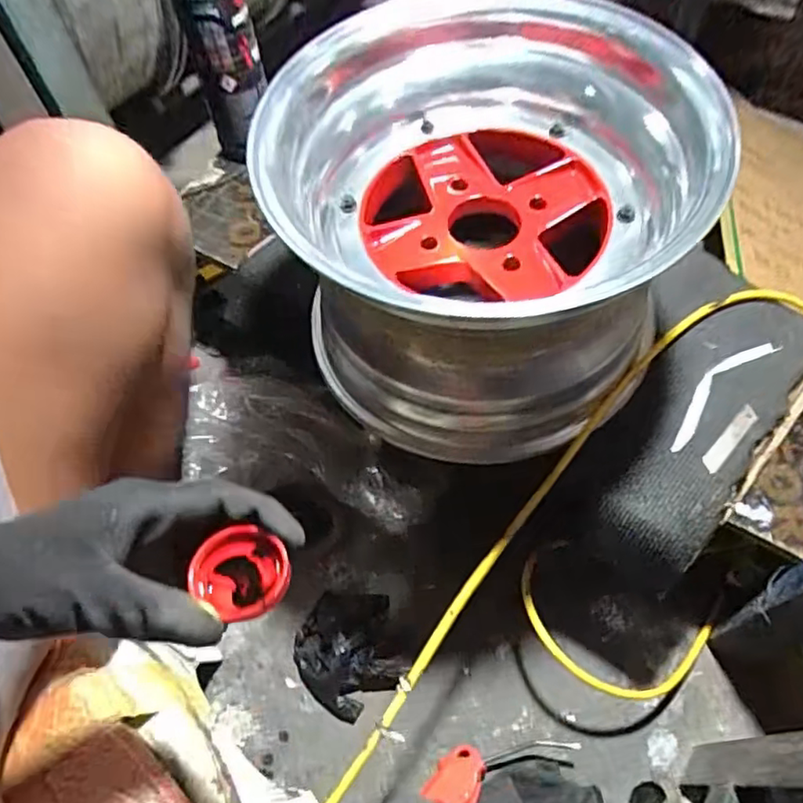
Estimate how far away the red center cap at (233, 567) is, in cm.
29.2
